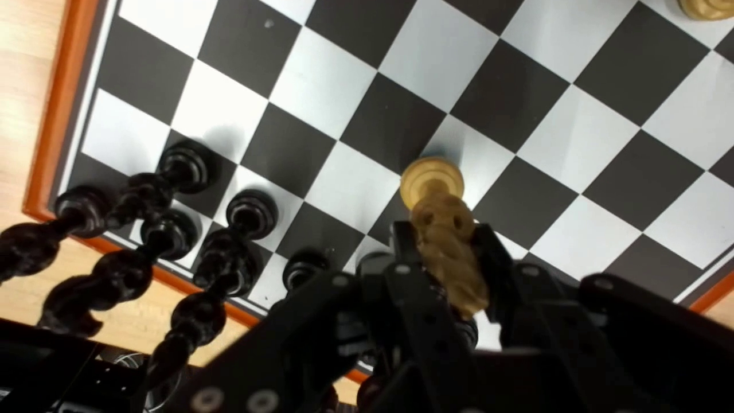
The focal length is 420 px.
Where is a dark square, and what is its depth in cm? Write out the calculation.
Position in the image: (513, 92)
Opposite edges: (475, 75), (541, 119)
Apparent size = √((541 − 475)² + (119 − 75)²) = 79 px
Real size ≈ 3.8 cm
Distance = focal length × real size ÷ apparent size = 420 × 3.8 ÷ 79 = 20.2 cm
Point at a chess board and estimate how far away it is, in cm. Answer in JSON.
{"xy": [566, 93], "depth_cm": 19.1}
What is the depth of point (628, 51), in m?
0.181
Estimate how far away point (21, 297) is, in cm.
31.0
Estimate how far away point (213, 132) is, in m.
0.220
